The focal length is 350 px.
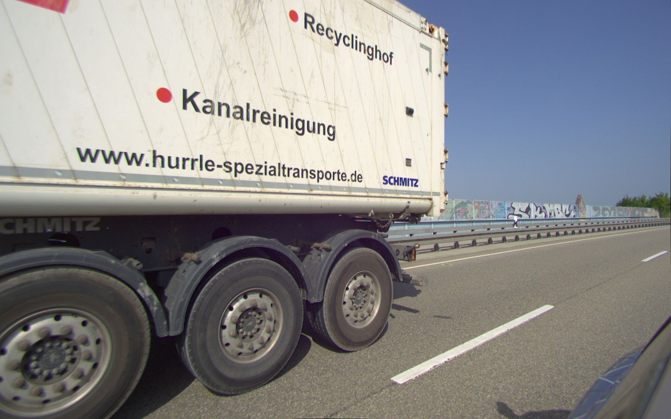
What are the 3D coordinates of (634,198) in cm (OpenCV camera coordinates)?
(4325, -91, 4945)

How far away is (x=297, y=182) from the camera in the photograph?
3028 mm

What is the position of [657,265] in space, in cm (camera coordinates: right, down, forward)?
(873, 154, 927)

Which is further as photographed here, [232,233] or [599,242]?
[599,242]

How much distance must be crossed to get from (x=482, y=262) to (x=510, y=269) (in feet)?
3.93

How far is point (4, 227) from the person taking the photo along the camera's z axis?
221 cm

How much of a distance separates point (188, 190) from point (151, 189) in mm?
287

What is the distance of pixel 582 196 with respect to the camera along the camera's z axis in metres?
30.8

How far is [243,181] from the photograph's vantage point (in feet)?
10.5

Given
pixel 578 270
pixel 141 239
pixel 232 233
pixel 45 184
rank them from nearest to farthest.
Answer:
pixel 45 184 → pixel 141 239 → pixel 232 233 → pixel 578 270

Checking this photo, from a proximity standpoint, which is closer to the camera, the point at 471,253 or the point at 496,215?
the point at 471,253

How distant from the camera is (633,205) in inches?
1580

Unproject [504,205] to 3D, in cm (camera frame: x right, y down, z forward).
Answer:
(1079, 1, 2159)

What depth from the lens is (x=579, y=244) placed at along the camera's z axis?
1473 cm

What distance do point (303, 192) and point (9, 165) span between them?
2.27 metres

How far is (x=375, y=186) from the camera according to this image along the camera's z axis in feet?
11.9

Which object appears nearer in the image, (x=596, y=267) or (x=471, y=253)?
(x=596, y=267)

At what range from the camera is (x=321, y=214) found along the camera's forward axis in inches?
146

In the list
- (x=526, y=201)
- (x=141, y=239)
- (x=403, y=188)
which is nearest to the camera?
(x=141, y=239)

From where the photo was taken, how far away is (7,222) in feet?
6.92

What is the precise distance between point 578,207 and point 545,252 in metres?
23.1

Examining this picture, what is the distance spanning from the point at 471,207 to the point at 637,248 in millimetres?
7242

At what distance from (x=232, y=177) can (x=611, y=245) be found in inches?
675
